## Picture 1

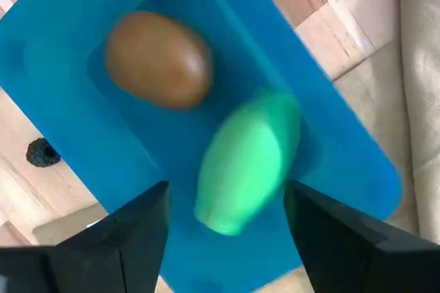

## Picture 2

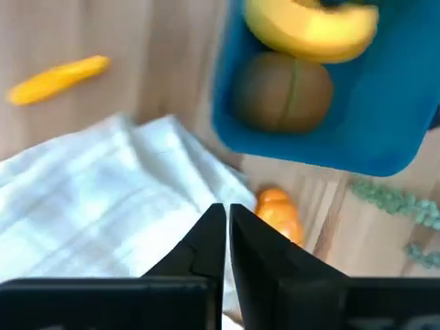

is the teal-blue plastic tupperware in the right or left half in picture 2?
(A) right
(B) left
(A)
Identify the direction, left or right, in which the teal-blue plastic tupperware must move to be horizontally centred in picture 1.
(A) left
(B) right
(B)
